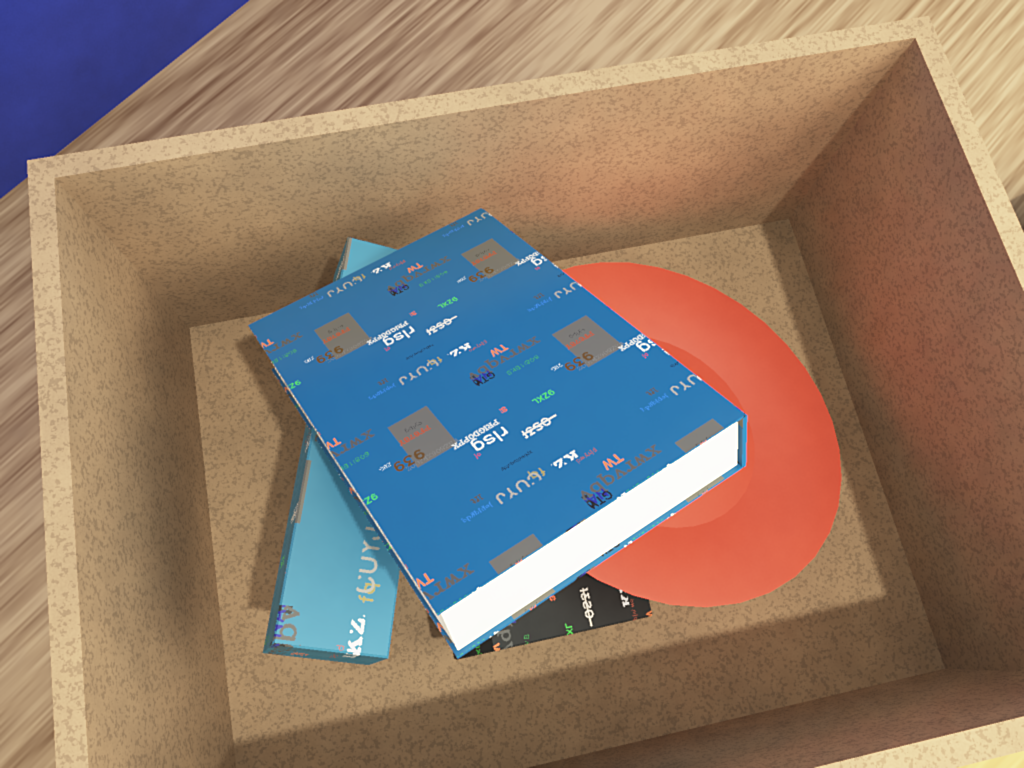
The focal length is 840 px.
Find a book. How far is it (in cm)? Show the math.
Position in the image: (496, 419)
Opposite edges: (351, 493), (623, 318)
Size in the image = √((623 − 351)² + (493 − 318)²) = 323 px
Real size ≈ 12.4 cm
Distance = focal length × real size / size in the image = 840 × 12.4 / 323 = 32.2 cm
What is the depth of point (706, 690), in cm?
45.2
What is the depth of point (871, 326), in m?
0.467
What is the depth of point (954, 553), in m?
0.430
